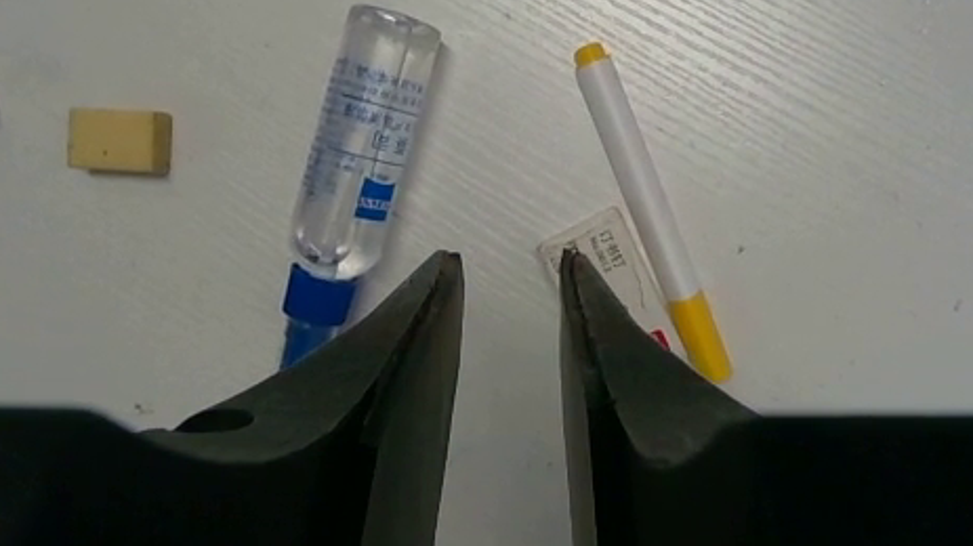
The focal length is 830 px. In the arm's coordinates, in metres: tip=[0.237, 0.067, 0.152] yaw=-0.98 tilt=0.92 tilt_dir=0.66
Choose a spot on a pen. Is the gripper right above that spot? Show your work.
Pen: at (597, 76)
Where the gripper would land: (561, 236)
Gap right in the image: about 0.013 m
Gap up in the image: about 0.057 m
Image right, in the arm's axes = (cos(yaw), sin(yaw)) = (cos(-0.98), sin(-0.98)) = (0.557, -0.830)
Image up, in the arm's axes = (-sin(yaw), cos(yaw)) = (0.830, 0.557)
Move = gap right * image right + gap up * image up = 0.013 * (0.557, -0.830) + 0.057 * (0.830, 0.557) = (0.055, 0.021) m
Target = tip + move = (0.237, 0.067) + (0.055, 0.021) = (0.292, 0.088) m
Length of the move = sqrt(0.055^2 + 0.021^2) = 0.059 m
Lined up (within 0.02 m)? 0.059 >= 0.02, so no
